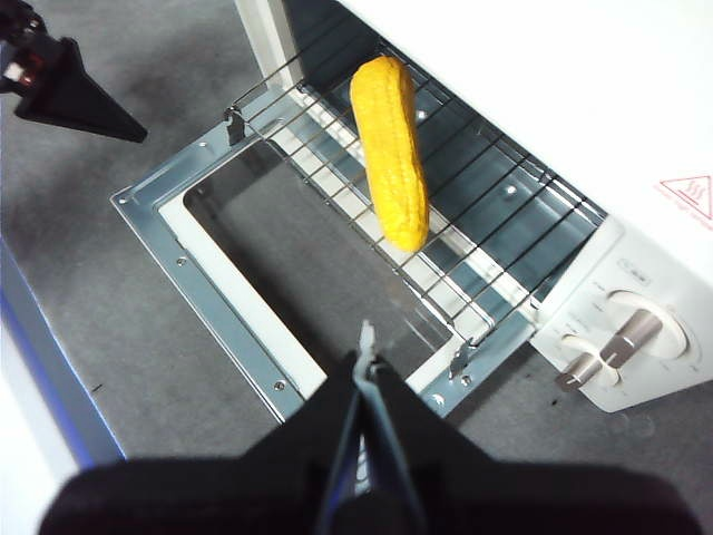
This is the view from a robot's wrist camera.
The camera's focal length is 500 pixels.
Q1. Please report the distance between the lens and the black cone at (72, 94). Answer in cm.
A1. approximately 33 cm

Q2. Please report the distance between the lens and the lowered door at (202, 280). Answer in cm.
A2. approximately 36 cm

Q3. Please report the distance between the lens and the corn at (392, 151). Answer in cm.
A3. approximately 30 cm

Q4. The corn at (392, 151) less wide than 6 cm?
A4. yes

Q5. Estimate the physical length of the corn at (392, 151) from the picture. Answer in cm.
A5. approximately 13 cm

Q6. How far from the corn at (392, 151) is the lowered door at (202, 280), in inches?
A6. approximately 6 in

